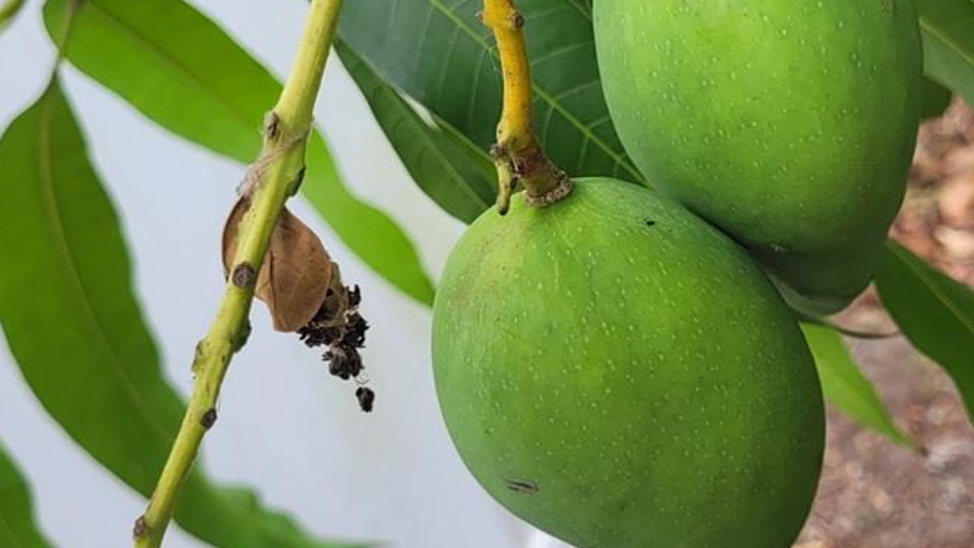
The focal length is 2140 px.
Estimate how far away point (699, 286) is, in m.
0.47
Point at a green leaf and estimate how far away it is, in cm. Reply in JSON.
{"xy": [214, 101], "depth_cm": 72.0}
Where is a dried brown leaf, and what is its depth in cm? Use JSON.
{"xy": [284, 270], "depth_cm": 43.5}
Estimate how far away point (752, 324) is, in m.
0.48
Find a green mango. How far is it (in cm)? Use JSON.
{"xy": [765, 63], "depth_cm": 45.9}
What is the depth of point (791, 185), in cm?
46.7
